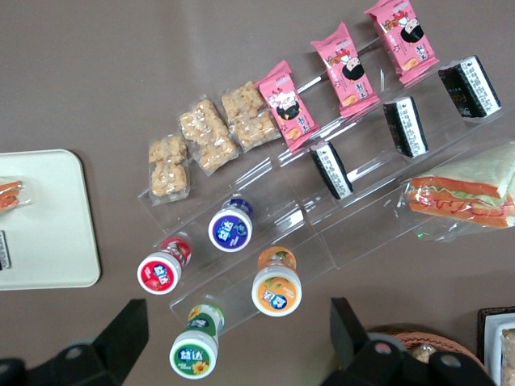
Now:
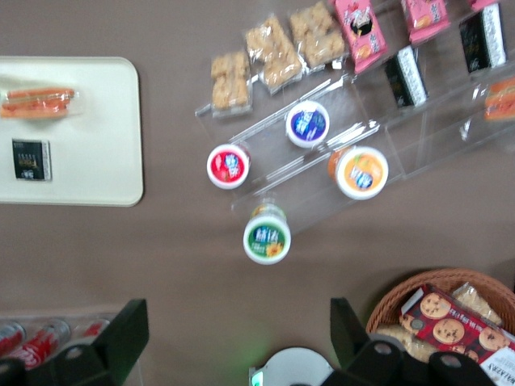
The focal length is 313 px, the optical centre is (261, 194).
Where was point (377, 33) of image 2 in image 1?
[304, 116]
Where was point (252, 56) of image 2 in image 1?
[188, 139]
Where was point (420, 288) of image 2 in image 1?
hidden
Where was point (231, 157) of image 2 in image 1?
[159, 268]
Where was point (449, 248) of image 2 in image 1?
[408, 305]
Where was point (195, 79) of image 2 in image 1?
[137, 162]
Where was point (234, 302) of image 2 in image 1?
hidden
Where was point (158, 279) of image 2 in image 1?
hidden
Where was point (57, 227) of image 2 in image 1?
[22, 310]
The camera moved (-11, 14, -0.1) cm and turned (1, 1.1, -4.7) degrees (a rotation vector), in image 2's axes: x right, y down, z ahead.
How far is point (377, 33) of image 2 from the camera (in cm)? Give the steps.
Match in image 1: (304, 116)
Lens distortion: small
Corrected for the turn = (304, 116) rotated by (-1, -1.1, 4.7) degrees = (304, 125)
Parallax in y = 125 - 33 = 92 px
Pixels from centre = 125 - 194 = -69 px
Depth = (focal length * move down - pixels from centre * move ahead) / parallax = (313 * 14 - (-69) * (-0.1)) / 92 = (4382 - 6.9) / 92 = 4375.1 / 92 = 47.6 cm
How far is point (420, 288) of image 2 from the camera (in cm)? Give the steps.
Match in image 1: hidden, so can't triangulate
Estimated depth ≈ 54.1 cm
